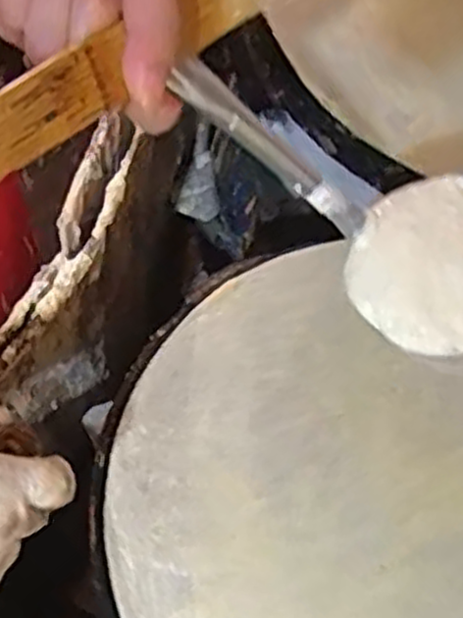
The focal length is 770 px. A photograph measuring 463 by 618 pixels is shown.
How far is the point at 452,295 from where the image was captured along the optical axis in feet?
1.292

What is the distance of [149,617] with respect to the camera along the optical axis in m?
0.462

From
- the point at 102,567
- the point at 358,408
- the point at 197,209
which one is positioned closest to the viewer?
the point at 102,567

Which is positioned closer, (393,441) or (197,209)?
(393,441)

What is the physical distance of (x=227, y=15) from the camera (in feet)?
1.130

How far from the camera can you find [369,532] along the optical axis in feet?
1.652

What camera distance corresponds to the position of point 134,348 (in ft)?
3.806

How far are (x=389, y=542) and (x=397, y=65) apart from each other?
1.174ft

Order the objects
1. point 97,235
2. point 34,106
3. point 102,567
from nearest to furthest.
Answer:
point 34,106 < point 102,567 < point 97,235

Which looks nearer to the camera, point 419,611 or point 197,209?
point 419,611

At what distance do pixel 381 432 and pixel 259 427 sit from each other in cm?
7.9

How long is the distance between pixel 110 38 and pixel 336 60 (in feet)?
1.160

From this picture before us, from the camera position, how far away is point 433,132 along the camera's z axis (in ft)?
2.020

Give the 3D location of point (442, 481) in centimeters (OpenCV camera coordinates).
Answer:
(13.6, 11.4, 52.1)

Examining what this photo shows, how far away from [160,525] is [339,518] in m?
0.117

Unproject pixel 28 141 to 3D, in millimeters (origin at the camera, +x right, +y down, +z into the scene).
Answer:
(-72, -58, 278)

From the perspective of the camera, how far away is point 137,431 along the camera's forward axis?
19.78 inches

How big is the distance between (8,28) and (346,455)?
0.333 metres

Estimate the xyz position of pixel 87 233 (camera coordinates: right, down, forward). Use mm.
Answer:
(-125, -63, 673)

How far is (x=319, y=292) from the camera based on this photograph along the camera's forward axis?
1.797 feet

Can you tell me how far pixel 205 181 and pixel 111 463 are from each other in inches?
19.36

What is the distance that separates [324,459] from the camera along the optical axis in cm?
51.2
